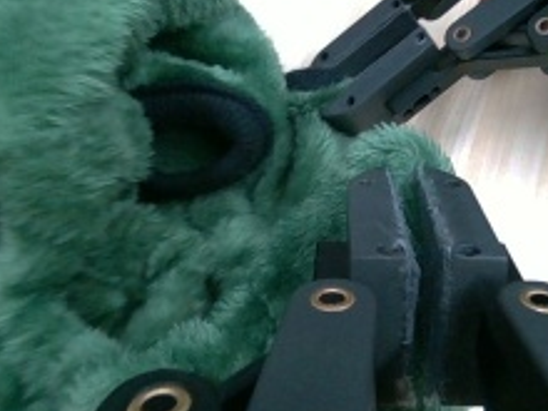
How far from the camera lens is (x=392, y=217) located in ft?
0.29

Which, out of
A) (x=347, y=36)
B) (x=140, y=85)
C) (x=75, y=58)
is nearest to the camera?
(x=75, y=58)

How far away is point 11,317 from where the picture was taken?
0.390 ft

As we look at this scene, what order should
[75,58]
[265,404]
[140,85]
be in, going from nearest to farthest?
1. [265,404]
2. [75,58]
3. [140,85]

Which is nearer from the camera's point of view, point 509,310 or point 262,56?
point 509,310

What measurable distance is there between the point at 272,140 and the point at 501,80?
0.392 ft

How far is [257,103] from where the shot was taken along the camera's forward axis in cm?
14.3

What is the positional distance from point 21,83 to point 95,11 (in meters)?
0.02

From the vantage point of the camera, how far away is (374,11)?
0.17 m

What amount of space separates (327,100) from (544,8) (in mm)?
68

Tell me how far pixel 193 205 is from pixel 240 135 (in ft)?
0.07

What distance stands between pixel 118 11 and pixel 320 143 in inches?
2.45

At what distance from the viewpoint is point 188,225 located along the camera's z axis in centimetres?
14.1

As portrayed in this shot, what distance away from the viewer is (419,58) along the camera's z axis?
14.9cm

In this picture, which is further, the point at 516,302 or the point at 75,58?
the point at 75,58

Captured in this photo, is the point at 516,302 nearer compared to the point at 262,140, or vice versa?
the point at 516,302

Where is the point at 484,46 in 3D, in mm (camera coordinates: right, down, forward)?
(57, -43, 138)

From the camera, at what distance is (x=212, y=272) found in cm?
12.4

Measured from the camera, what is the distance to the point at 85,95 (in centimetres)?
11.2

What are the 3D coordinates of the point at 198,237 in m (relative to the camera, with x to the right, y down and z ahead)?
(-0.018, 0.008, 0.136)

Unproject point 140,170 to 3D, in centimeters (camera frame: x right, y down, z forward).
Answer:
(-3.0, -0.8, 12.8)

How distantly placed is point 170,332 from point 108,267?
28 mm

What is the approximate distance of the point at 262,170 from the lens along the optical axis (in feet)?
0.48
